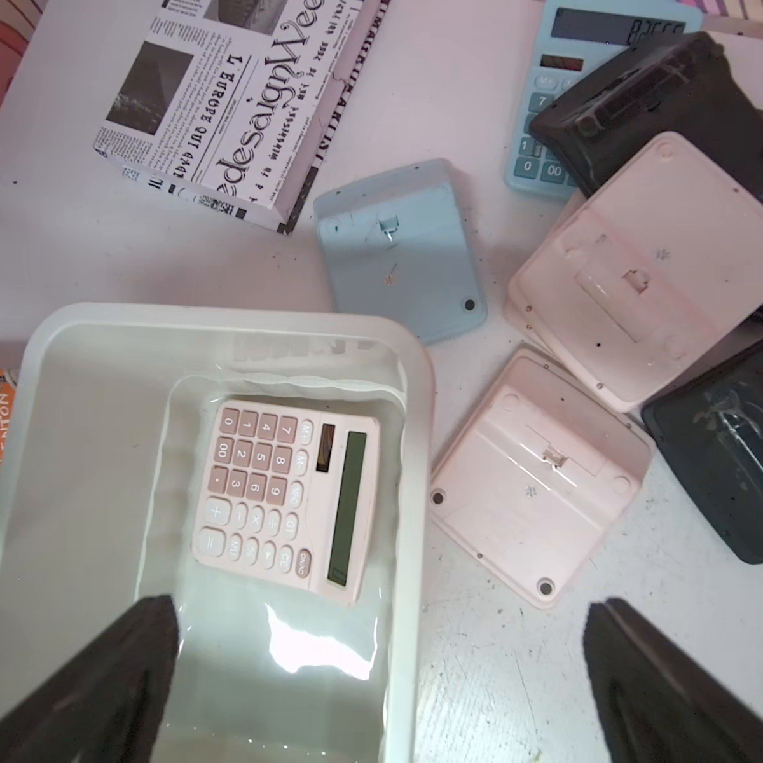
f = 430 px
Shift the hand to face the light blue calculator at (589, 30): how much over and up or down?
=> Lining up the fingers on the light blue calculator at (589, 30) means moving them 16.0 centimeters to the right and 17.1 centimeters up.
find the forward offset of the light blue calculator at (589, 30) from the fingertips along the tool axis
=> Projected onto the approach axis, the distance from the fingertips to the light blue calculator at (589, 30) comes to 36.7 centimeters.
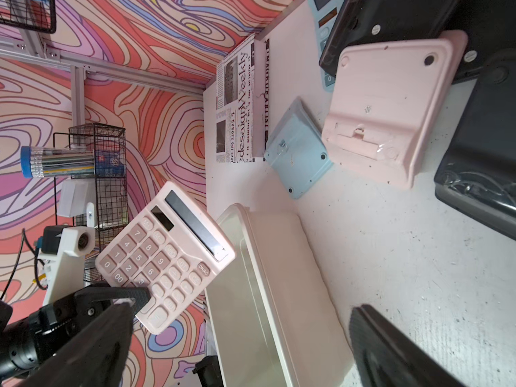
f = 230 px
Shift the hand to face the light blue calculator at (329, 6): how much over and up or down?
=> Lining up the fingers on the light blue calculator at (329, 6) means moving them 12.5 centimeters to the right and 16.5 centimeters up.
find the forward offset of the light blue calculator at (329, 6) from the fingertips along the tool axis
=> Projected onto the approach axis, the distance from the fingertips to the light blue calculator at (329, 6) comes to 36.4 centimeters.
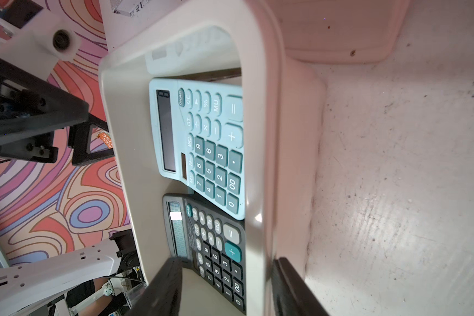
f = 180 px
find the forward offset of the calculator at (205, 235) from the fingertips along the tool axis
=> Projected onto the approach axis, the distance from the fingertips to the calculator at (205, 235) comes to 9.3 centimeters.
